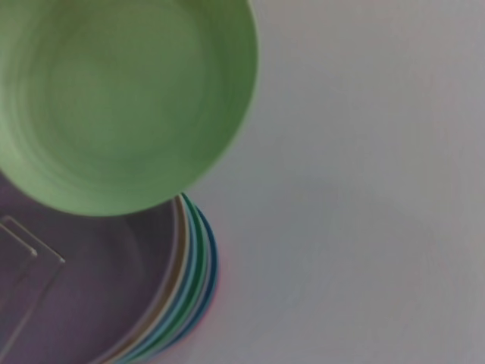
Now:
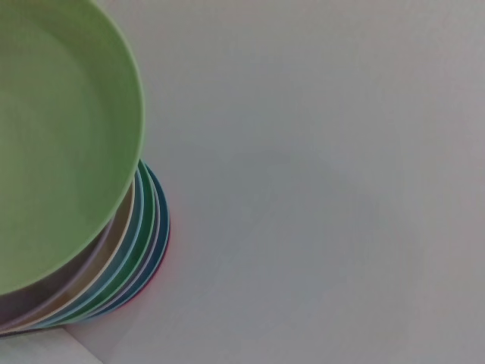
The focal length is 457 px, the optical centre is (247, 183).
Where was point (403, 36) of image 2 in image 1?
[438, 59]
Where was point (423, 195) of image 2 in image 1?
[472, 217]
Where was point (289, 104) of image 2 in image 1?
[327, 134]
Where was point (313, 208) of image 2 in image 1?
[359, 236]
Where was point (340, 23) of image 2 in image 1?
[373, 52]
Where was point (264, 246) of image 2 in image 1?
[312, 276]
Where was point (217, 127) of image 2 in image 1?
[258, 160]
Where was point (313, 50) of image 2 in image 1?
[348, 80]
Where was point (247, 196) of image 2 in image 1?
[292, 227]
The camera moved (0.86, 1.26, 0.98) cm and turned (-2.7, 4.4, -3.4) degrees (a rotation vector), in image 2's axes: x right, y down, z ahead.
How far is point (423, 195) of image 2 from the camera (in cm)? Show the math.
In image 1: (472, 217)
Lens distortion: small
With the camera's turn undone = (472, 217) rotated by (2.7, -4.4, 3.4) degrees = (428, 206)
Disparity in y = 206 - 195 = 11 px
Pixels from centre = 206 - 183 = 23 px
Depth = (focal length * move down - pixels from centre * move ahead) / disparity = (457 * 1.26 - 23 * 0.98) / 11 = (575.82 - 22.54) / 11 = 553.28 / 11 = 50.3 cm
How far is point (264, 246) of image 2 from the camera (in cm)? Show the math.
In image 1: (312, 276)
Lens distortion: small
With the camera's turn undone = (312, 276) rotated by (2.7, -4.4, 3.4) degrees = (271, 256)
Disparity in y = 256 - 246 = 10 px
Pixels from centre = 256 - 183 = 73 px
Depth = (focal length * move down - pixels from centre * move ahead) / disparity = (457 * 1.26 - 73 * 0.98) / 10 = (575.82 - 71.54) / 10 = 504.28 / 10 = 50.4 cm
